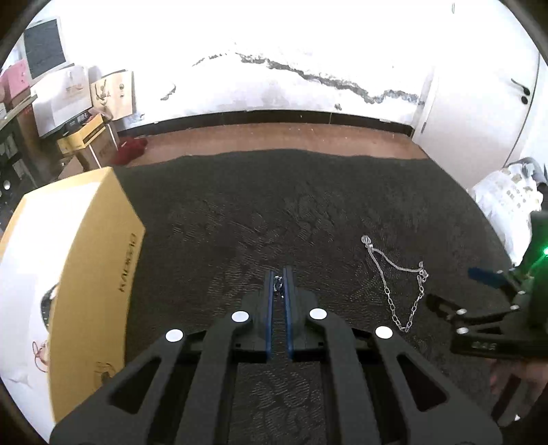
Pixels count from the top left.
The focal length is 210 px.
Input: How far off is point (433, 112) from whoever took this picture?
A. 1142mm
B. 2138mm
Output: A
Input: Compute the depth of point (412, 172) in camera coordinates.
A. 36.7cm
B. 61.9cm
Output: A
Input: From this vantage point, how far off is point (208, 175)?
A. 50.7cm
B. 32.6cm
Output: B
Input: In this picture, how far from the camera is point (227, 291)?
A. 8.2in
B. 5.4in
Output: A
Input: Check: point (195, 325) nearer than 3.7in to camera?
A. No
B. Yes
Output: A
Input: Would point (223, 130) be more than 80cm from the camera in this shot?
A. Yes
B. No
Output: A
